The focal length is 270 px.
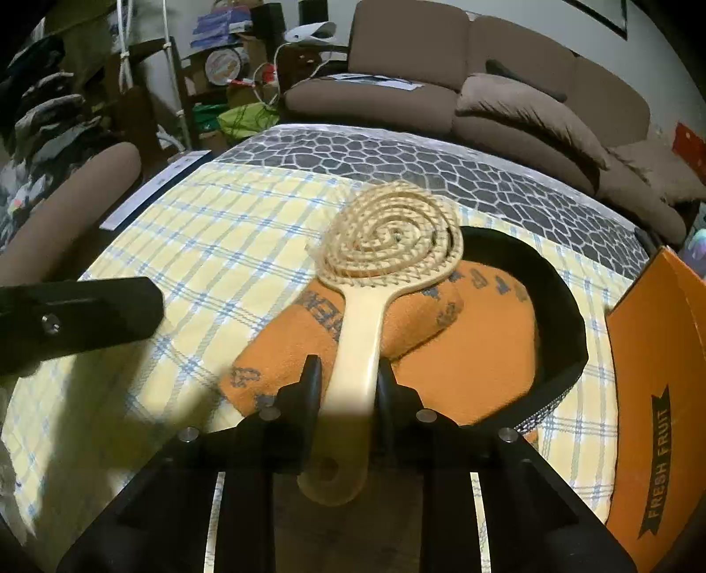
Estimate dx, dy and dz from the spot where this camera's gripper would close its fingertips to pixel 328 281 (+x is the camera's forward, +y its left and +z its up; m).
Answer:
(0.009, 0.010, 0.042)

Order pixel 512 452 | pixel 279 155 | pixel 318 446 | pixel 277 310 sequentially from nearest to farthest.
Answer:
pixel 512 452
pixel 318 446
pixel 277 310
pixel 279 155

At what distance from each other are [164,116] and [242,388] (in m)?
1.432

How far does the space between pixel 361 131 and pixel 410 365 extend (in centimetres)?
39.6

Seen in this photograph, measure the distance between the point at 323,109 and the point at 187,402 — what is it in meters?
0.945

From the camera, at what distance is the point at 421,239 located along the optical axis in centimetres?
14.6

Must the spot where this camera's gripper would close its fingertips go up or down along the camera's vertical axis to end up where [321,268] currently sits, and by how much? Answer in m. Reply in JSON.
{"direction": "up", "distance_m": 0.050}

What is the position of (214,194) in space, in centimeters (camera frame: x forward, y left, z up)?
(26.8, 14.9, 11.2)

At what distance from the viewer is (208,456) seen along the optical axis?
0.062m

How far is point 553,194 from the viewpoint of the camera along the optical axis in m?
0.299

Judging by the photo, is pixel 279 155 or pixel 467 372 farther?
pixel 279 155

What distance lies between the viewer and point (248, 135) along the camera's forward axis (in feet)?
3.226

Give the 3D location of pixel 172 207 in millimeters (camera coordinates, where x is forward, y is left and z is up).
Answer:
(257, 201, 99)

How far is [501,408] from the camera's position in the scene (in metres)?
0.118

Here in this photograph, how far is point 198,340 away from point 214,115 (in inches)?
57.26

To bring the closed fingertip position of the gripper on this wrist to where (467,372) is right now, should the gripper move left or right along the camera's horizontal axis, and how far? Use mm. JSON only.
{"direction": "right", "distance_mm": 62}

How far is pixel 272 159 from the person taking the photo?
0.321m

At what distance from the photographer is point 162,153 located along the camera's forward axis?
61.5cm

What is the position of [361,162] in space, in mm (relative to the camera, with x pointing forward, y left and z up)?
(309, -18, 161)

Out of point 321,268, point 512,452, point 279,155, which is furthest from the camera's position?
point 279,155

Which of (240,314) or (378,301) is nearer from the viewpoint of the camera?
(378,301)

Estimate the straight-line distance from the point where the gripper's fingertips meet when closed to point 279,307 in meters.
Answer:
0.067

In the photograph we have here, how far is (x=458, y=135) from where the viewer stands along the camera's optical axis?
696 mm

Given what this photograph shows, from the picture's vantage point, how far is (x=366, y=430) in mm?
93

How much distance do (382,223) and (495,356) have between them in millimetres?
103

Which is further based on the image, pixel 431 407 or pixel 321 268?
pixel 321 268

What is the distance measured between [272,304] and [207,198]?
0.179 m
